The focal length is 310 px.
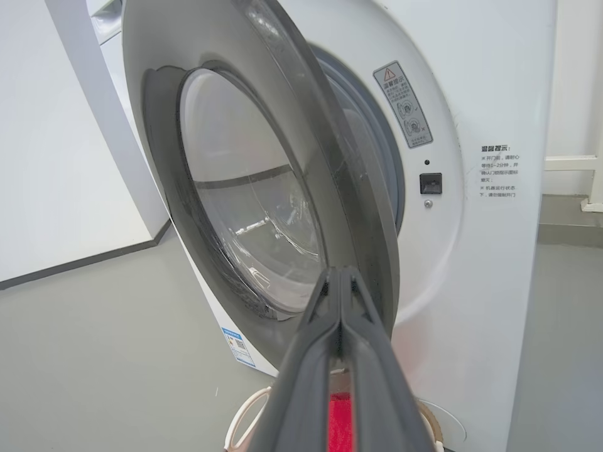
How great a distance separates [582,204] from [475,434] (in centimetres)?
99.5

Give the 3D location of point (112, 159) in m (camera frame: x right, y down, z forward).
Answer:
(-0.885, -0.309, 1.557)

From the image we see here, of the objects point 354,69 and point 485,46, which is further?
point 354,69

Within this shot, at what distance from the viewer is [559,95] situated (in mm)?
936

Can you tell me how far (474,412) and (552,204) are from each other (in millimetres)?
998

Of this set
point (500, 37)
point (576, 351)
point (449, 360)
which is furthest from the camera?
point (576, 351)

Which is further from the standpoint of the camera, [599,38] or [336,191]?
[599,38]

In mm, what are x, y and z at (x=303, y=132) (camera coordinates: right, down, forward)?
(1, -52, 176)

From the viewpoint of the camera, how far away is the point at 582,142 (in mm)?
950

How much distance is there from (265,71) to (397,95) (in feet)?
0.562

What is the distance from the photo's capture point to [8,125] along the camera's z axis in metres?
1.444

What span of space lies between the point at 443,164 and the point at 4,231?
1.982 meters

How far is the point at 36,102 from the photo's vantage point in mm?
1459

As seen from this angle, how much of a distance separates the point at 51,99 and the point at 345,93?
1.653 meters

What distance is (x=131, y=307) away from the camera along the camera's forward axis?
127.0cm

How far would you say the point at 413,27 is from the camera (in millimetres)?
262

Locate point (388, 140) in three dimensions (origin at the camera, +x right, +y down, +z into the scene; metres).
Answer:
(0.092, -0.090, 0.329)

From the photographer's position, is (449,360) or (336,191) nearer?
(336,191)

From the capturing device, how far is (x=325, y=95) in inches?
6.53

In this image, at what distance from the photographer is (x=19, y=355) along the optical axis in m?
1.123

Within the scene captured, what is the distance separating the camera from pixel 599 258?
0.833 m

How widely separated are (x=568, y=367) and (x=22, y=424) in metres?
1.333

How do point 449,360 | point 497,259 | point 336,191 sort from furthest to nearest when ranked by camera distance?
point 449,360 > point 497,259 > point 336,191
